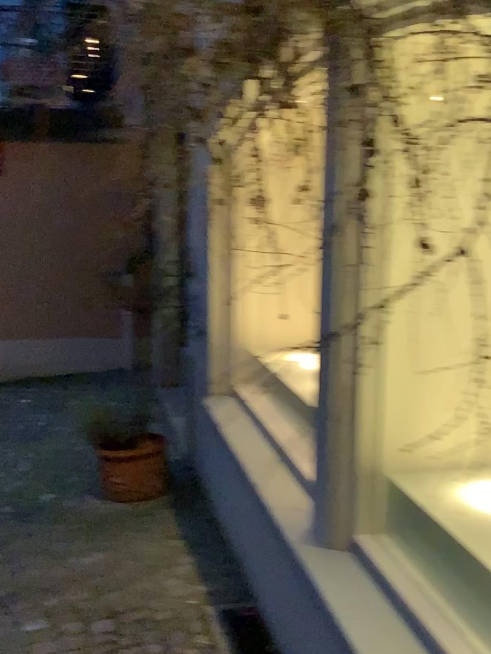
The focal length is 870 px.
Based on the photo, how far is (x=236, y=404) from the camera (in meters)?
3.54

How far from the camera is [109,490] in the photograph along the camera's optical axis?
14.0 feet

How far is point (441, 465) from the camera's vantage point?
2325 millimetres

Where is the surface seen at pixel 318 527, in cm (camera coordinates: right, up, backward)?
(20, -54, -233)

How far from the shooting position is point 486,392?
2.35m

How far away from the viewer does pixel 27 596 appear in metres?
3.22

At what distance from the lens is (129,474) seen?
4.25 m

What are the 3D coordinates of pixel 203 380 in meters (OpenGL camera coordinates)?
(-0.19, -0.24, -3.97)

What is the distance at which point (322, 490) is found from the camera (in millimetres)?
2308

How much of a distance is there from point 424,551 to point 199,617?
1244mm

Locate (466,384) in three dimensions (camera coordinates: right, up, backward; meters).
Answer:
(0.59, -0.15, -2.32)

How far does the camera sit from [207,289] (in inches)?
151

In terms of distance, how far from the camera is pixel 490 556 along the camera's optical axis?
5.82ft
